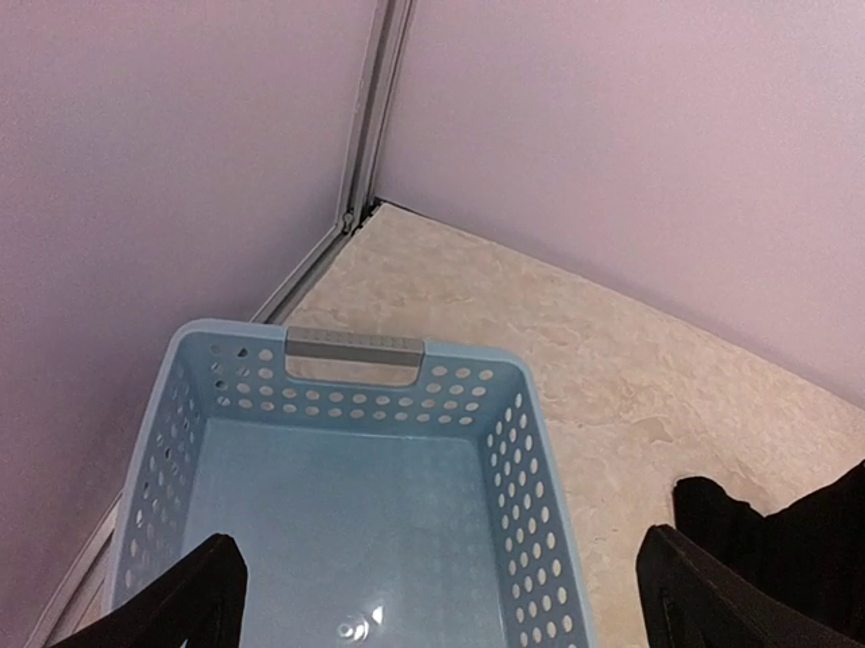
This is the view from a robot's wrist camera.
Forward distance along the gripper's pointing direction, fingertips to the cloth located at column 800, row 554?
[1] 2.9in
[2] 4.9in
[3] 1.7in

1

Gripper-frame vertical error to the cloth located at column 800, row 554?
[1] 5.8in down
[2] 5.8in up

1

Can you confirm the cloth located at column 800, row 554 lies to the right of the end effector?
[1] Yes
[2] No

1

